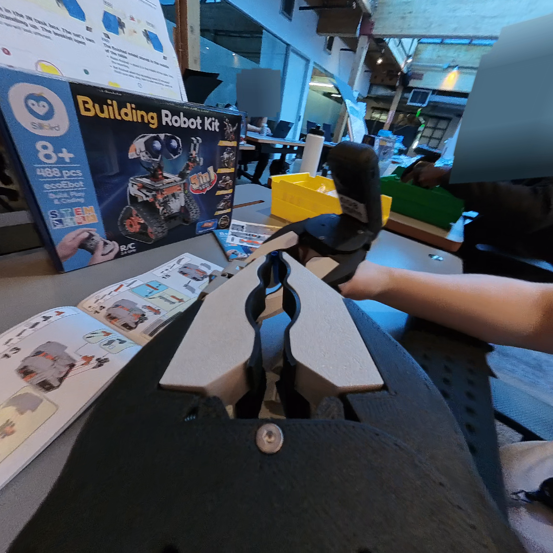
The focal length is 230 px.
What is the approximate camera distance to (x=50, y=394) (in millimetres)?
191

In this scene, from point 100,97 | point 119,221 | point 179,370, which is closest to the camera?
point 179,370

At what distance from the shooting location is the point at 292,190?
1.973ft

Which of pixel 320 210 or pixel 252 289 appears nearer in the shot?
pixel 252 289

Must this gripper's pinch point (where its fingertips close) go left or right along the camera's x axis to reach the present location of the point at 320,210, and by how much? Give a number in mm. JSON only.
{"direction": "right", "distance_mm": 110}

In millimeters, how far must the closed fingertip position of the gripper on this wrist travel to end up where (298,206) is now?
495

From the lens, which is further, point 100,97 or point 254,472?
point 100,97

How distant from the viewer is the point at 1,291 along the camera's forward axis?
28.1cm

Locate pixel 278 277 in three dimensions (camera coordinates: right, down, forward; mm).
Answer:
(1, 1, 138)

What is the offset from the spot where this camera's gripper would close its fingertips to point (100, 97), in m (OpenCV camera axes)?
(-0.202, -0.191, 0.114)

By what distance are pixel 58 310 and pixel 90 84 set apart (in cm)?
25.4

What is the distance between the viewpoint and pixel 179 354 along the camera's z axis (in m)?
0.07

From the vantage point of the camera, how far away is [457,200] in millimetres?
744

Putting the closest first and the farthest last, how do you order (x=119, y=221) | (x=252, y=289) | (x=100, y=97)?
1. (x=252, y=289)
2. (x=100, y=97)
3. (x=119, y=221)

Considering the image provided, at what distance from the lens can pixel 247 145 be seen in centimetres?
223.6

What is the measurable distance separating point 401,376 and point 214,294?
73 mm

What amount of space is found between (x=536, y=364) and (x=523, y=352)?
0.09 m

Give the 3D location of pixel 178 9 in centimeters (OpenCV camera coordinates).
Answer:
(-99.6, -270.9, 235.1)

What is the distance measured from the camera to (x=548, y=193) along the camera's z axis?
70.1 centimetres

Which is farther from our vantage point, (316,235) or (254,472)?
(316,235)

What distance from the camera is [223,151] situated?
0.43 m

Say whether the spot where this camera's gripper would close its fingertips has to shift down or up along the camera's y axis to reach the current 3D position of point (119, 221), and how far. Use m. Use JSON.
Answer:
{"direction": "up", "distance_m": 0.069}

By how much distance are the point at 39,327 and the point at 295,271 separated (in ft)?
0.91

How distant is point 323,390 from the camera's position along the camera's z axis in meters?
0.07

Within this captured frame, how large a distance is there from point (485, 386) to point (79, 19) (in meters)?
0.72

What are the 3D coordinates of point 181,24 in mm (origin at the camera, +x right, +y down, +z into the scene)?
(-988, -2611, 2408)
